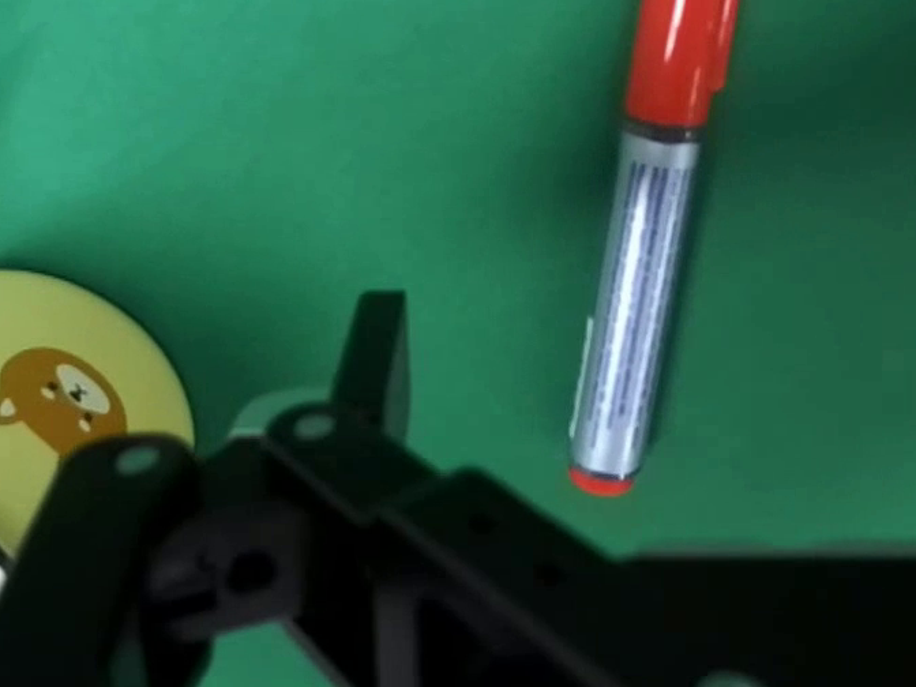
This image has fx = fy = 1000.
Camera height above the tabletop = 8.6 inches
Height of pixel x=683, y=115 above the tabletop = 0.6 inches
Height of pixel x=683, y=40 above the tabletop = 0.6 inches
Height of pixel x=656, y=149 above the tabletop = 0.6 inches
